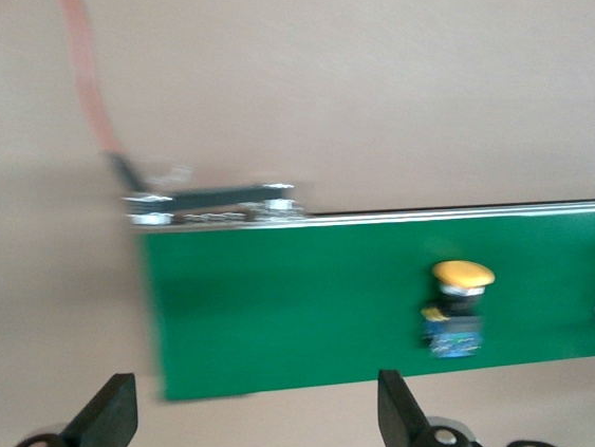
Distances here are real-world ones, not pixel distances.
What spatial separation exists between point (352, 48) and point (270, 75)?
0.252 feet

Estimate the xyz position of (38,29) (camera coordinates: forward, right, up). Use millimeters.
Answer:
(317, -205, 154)

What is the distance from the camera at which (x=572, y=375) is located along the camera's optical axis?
503mm

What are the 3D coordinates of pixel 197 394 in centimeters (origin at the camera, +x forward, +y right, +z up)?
(34.8, -8.7, -14.7)

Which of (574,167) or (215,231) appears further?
(574,167)

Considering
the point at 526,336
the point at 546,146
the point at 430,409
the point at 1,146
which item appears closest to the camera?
the point at 1,146

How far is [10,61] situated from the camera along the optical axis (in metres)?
0.319

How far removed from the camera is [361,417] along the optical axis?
471 millimetres

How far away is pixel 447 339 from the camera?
367 mm

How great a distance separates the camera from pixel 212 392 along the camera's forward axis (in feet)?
1.144

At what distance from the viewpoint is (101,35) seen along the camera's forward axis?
12.82 inches

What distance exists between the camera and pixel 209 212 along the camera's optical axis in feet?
1.081

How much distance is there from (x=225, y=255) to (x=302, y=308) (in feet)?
0.257

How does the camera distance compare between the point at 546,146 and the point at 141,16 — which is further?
the point at 546,146

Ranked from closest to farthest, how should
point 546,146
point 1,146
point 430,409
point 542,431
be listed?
point 1,146 < point 546,146 < point 430,409 < point 542,431

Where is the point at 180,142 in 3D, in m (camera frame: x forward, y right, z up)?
(0.358, -0.104, 0.072)

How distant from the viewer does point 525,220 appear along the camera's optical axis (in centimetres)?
34.9

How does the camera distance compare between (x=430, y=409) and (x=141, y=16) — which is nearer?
(x=141, y=16)

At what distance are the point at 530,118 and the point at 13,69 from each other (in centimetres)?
46.5

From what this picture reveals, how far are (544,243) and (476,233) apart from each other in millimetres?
67

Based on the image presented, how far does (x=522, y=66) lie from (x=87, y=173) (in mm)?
412

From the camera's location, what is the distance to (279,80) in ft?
1.175
